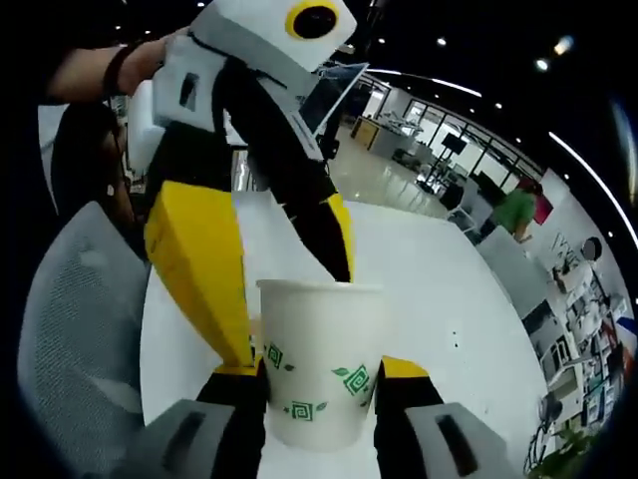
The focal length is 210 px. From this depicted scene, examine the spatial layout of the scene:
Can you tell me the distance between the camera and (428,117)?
4.304 metres

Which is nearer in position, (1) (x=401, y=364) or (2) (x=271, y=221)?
(1) (x=401, y=364)

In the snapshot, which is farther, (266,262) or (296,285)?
(266,262)

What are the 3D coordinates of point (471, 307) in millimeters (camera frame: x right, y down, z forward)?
(448, 162, 486)

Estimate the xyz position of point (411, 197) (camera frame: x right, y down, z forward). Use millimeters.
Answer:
(1507, -930, 3134)

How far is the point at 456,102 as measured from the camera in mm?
3349

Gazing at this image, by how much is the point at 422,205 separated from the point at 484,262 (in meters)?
2.625

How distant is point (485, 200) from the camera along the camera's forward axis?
293.7 centimetres

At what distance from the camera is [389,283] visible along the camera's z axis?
440 millimetres

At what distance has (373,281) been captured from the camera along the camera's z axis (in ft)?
1.404

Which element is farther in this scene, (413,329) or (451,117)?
(451,117)

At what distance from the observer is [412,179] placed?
4.029 m

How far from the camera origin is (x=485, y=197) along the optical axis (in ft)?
9.629

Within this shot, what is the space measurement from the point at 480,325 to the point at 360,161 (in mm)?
3634

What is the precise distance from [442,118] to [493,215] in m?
3.090

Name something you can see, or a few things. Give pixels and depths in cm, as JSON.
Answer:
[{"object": "paper cup", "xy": [319, 359], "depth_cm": 7.0}]

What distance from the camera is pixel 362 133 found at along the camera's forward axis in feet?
13.652

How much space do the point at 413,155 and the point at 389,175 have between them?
5.016 feet
